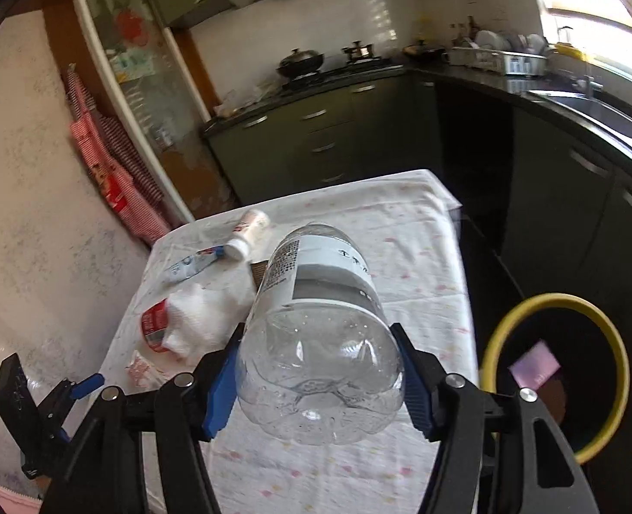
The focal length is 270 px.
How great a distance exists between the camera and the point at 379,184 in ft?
1.419

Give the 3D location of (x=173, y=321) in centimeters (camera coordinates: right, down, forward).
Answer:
(-18.1, 8.1, 29.4)

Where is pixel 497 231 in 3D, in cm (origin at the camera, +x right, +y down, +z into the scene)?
(76.2, -11.2, 92.4)

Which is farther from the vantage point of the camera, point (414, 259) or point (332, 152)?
point (332, 152)

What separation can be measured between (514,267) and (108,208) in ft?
5.813

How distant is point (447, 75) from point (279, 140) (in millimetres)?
1004

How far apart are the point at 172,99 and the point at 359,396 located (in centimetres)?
161.2

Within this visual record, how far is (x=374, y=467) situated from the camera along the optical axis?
0.172 meters

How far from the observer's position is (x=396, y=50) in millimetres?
1439

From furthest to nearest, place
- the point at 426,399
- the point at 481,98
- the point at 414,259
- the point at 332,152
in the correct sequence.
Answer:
the point at 332,152, the point at 481,98, the point at 414,259, the point at 426,399

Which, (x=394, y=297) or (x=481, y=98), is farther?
(x=481, y=98)

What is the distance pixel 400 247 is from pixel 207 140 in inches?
60.53

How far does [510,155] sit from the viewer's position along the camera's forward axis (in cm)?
66.6

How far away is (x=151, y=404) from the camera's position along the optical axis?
0.064 meters

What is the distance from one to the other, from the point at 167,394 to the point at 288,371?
0.134 feet

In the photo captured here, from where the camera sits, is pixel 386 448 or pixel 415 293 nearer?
pixel 386 448

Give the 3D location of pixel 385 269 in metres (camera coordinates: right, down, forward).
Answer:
(0.088, 0.015, 0.328)

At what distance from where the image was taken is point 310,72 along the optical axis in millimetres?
1374

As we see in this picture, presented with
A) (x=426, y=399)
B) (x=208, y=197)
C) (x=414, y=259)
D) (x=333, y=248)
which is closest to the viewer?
(x=426, y=399)

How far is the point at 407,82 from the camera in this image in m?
1.217

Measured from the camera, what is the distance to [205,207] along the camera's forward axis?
132.0 centimetres

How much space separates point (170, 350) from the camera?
0.316 m

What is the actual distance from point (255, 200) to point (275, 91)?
79.3 centimetres
